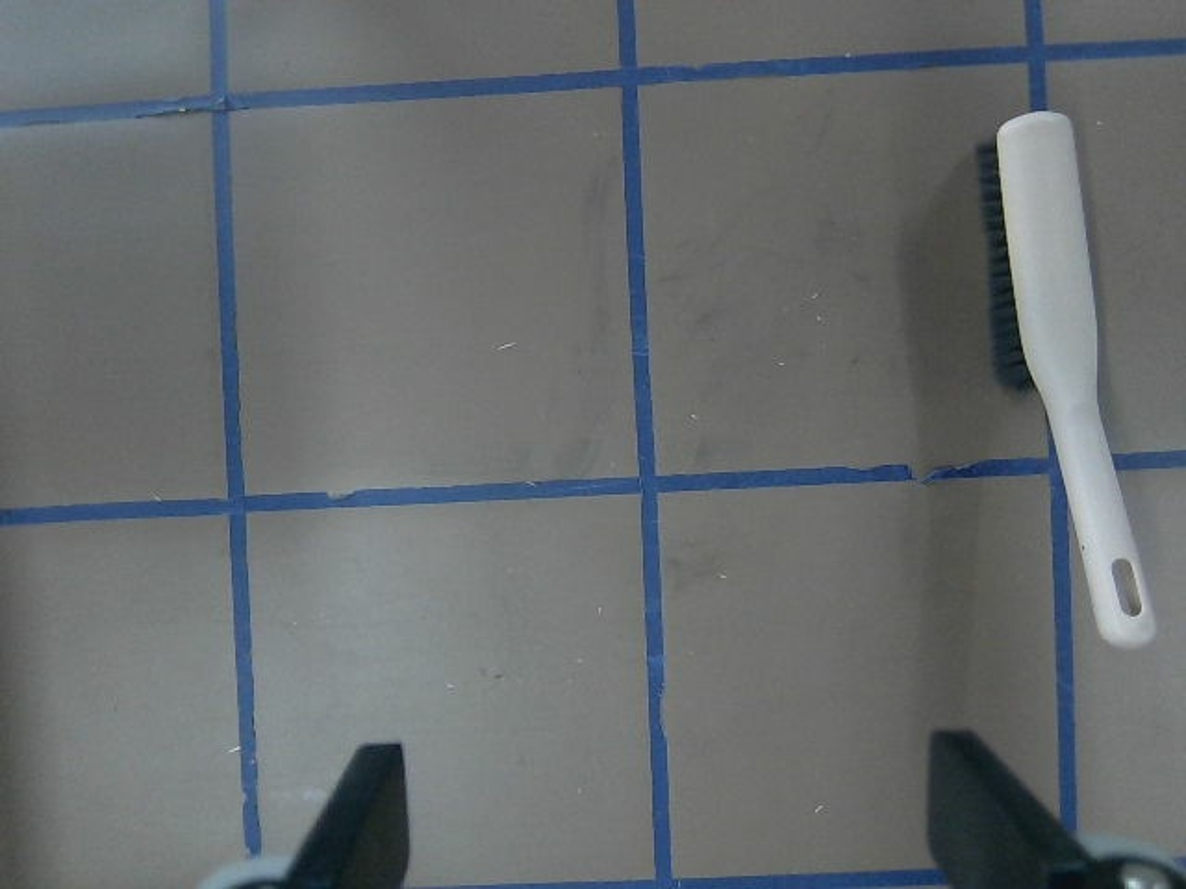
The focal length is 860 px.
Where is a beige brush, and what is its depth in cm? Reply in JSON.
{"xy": [1068, 352], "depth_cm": 44.7}
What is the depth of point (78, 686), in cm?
51.3
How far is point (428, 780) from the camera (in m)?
0.509
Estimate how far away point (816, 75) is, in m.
0.493
